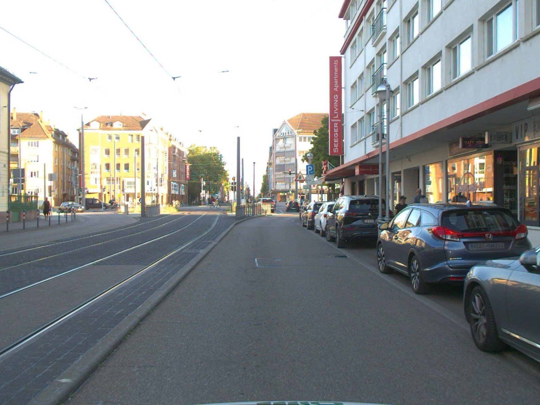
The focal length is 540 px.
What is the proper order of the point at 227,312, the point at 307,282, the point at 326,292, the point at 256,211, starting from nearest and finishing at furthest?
the point at 227,312, the point at 326,292, the point at 307,282, the point at 256,211

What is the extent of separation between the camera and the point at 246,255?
15390 millimetres

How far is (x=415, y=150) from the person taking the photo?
22654 mm

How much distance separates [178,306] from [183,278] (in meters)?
2.54

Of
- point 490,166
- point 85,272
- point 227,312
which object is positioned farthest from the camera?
point 490,166

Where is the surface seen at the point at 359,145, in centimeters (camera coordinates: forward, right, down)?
(3744, 615, -375)

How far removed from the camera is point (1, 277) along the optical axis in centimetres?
1038

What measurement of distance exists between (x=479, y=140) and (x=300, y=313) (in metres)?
10.2

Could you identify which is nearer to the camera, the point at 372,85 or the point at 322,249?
the point at 322,249

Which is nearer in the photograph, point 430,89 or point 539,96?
point 539,96

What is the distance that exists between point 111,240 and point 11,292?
12.0m

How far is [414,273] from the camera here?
945 cm

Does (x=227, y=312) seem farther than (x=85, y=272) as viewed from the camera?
No

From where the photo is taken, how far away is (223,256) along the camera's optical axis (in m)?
15.1

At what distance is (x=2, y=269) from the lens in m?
11.9

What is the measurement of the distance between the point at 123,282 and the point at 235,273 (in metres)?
2.60

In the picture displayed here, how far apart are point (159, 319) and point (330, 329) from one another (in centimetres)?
222

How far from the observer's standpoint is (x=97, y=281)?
9859 millimetres

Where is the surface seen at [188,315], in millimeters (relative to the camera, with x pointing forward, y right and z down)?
(7421, -1103, 1458)

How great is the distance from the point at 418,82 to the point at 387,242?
13.7 m

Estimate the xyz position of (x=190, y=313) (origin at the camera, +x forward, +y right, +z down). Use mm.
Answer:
(7458, -1084, 1450)

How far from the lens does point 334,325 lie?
6847 mm

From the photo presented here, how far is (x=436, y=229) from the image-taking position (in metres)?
8.61
